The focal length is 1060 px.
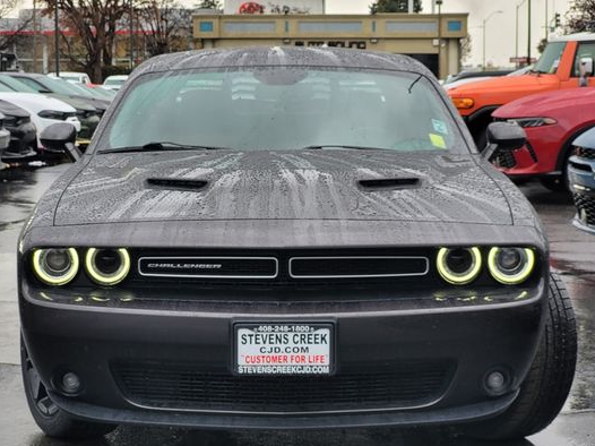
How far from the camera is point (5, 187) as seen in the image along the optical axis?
14175 mm

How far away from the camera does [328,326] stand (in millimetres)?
3194

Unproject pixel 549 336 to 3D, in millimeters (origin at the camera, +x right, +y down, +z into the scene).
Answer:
(884, 399, 3721)

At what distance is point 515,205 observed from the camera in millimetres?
3635

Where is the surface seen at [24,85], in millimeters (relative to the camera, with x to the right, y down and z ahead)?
(-4993, -2512, 19231)

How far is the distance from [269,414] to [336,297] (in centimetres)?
42

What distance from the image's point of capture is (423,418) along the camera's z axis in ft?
11.0

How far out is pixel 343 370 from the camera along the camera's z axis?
3244mm

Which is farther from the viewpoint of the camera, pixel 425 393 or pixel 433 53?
pixel 433 53

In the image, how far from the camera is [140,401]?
3.38 m

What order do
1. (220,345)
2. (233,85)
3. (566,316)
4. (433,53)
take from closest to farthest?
(220,345)
(566,316)
(233,85)
(433,53)

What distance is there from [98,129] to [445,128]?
1543 mm

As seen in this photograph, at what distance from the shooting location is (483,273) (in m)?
3.40

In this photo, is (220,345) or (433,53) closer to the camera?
(220,345)

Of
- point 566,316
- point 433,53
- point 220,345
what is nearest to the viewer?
point 220,345

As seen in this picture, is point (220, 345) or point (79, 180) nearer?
point (220, 345)

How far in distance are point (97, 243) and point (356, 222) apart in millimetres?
825

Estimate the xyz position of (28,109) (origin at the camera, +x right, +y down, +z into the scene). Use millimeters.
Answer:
(-4314, -1825, 16898)

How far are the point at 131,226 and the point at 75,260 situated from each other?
0.70 ft

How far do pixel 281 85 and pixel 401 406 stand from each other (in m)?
1.96

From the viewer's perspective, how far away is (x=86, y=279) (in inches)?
134

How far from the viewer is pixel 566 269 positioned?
7695 millimetres

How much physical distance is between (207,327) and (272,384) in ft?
0.95
